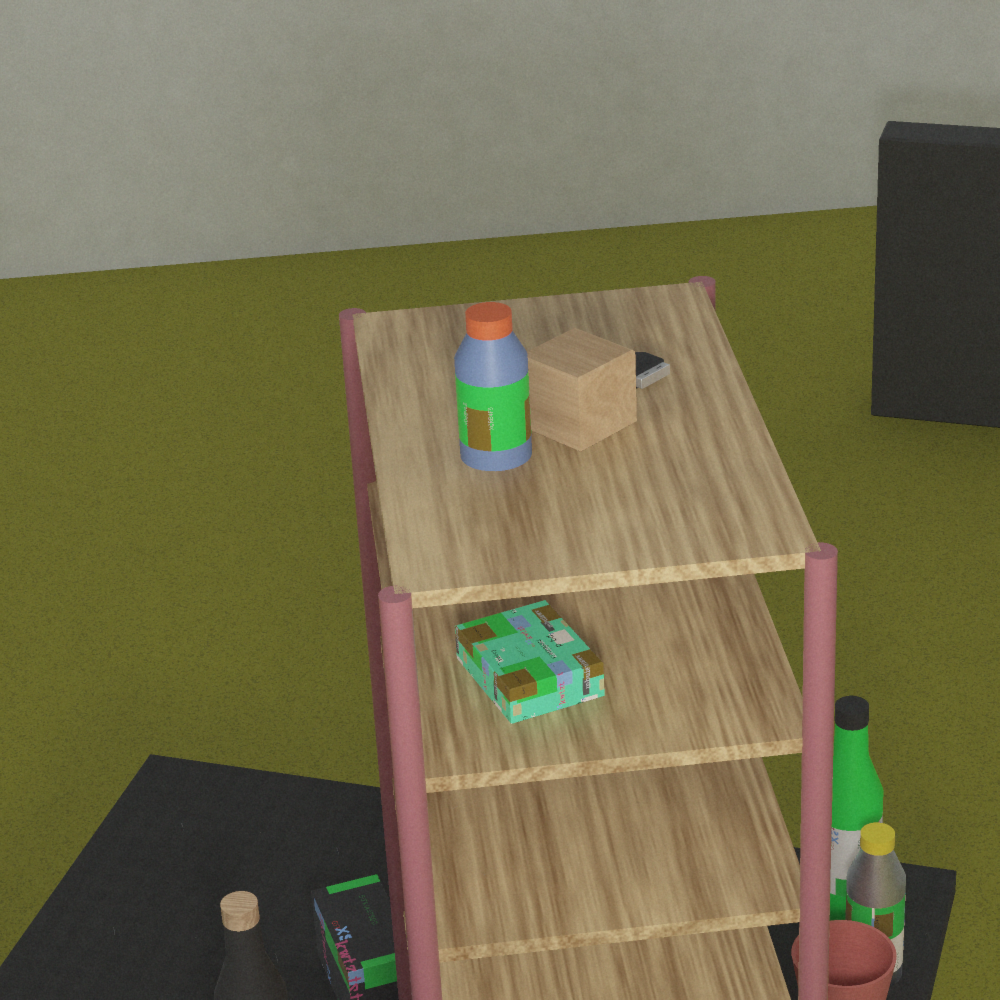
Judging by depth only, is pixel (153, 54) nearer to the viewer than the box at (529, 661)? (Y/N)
N
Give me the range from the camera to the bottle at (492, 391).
1.64 m
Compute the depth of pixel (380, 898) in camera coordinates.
2.29 m
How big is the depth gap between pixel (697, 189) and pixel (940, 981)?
2.06 m
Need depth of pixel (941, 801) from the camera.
3.54 m
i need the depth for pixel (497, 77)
5.12 m
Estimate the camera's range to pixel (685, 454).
1.67 m
